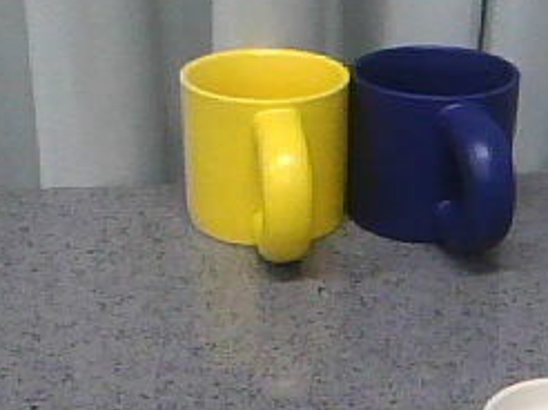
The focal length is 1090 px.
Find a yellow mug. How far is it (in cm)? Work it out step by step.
Position in the image: (266, 110)
Endpoints: (186, 155), (344, 155)
Apparent size = 344 - 186 = 158 px
True size ≈ 8.3 cm
Distance = focal length * true size / apparent size = 1090 * 8.3 / 158 = 57.3 cm
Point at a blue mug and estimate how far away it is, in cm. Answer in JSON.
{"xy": [433, 105], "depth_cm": 53.5}
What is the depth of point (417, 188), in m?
0.561
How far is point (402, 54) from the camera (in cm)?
61.1
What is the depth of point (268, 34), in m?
0.607
